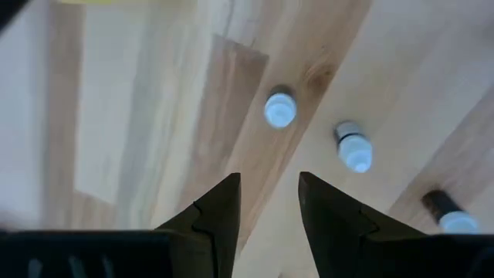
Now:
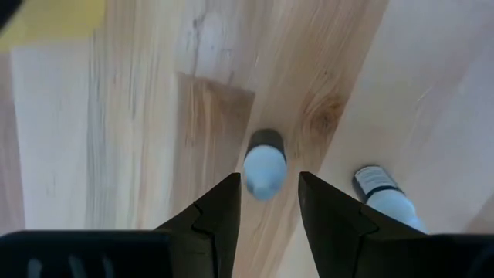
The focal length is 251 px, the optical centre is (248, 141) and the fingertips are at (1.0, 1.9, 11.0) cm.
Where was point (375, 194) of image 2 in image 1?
[347, 138]
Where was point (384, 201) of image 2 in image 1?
[351, 142]
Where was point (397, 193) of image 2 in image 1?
[362, 138]
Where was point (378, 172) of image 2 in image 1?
[353, 126]
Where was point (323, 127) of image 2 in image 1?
[316, 88]
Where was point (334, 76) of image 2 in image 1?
[329, 50]
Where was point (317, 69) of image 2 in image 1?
[317, 43]
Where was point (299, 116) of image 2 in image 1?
[300, 77]
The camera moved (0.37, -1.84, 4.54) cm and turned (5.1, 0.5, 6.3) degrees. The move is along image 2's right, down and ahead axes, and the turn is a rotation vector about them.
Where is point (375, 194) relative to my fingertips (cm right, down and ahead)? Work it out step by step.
Same point in image 1: (347, 138)
Lens distortion: small
Without the rotation = (347, 138) rotated by (-5.1, -0.5, -6.3) degrees = (345, 150)
Disparity in y = 150 - 194 = -44 px
Pixels from centre = 150 - 141 = 9 px
Depth = (focal length × move down - pixels from centre × move ahead) / disparity = (251 × (-1.84) - 9 × 4.54) / (-44) = (-461.84 - 40.86) / (-44) = -502.7 / (-44) = 11.4 cm
Right of the camera = (x - centre x) × depth / focal length = (375 - 248) × 11.4 / 251 = 5.8 cm
Down from the camera = (y - centre y) × depth / focal length = (194 - 141) × 11.4 / 251 = 2.4 cm
Offset = (right, down, depth) - fingertips = (5.8, 2.4, 11.4) - (1.0, 1.9, 11.0) = (4.8, 0.5, 0.4) cm
Between the fingers? maybe
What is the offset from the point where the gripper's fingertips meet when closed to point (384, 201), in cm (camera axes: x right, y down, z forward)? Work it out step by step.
Same point in image 1: (351, 142)
Lens distortion: small
Without the rotation = (351, 142) rotated by (-5.1, -0.5, -6.3) degrees = (349, 153)
Disparity in y = 153 - 201 = -48 px
Pixels from centre = 153 - 141 = 12 px
Depth = (focal length × move down - pixels from centre × move ahead) / disparity = (251 × (-1.84) - 12 × 4.54) / (-48) = (-461.84 - 54.48) / (-48) = -516.32 / (-48) = 10.8 cm
Right of the camera = (x - centre x) × depth / focal length = (384 - 248) × 10.8 / 251 = 5.9 cm
Down from the camera = (y - centre y) × depth / focal length = (201 - 141) × 10.8 / 251 = 2.6 cm
Offset = (right, down, depth) - fingertips = (5.9, 2.6, 10.8) - (1.0, 1.9, 11.0) = (4.9, 0.7, -0.2) cm
Between the fingers? maybe
